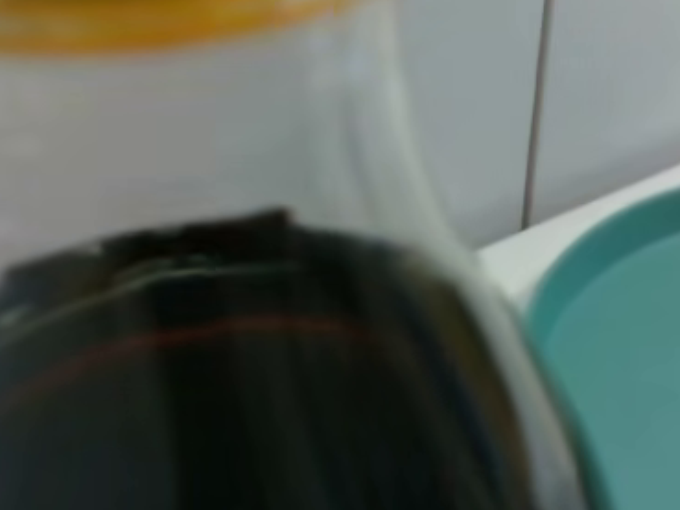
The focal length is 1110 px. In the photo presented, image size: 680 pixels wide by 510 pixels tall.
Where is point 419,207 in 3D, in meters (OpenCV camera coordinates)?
(0.028, -0.017, 0.390)

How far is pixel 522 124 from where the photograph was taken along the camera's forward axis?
40.4 cm

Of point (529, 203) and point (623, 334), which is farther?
point (529, 203)

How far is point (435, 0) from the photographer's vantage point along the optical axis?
0.355 metres

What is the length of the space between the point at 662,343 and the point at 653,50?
5.03 inches

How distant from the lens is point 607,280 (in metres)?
0.380

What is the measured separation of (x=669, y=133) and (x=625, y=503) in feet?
0.659

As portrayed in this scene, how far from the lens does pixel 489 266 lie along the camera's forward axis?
39.9cm

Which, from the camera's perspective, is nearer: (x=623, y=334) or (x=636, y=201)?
(x=623, y=334)

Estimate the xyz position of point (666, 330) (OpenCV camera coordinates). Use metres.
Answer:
(0.104, 0.024, 0.358)

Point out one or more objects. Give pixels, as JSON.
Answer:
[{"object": "bottle", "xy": [223, 488]}]

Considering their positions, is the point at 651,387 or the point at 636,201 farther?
the point at 636,201

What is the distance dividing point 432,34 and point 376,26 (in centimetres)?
2.0

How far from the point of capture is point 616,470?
0.310 meters

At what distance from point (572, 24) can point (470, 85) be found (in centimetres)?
4.5

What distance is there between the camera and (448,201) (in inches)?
15.83

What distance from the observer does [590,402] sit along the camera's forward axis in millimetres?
332

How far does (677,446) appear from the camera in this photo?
0.317 meters
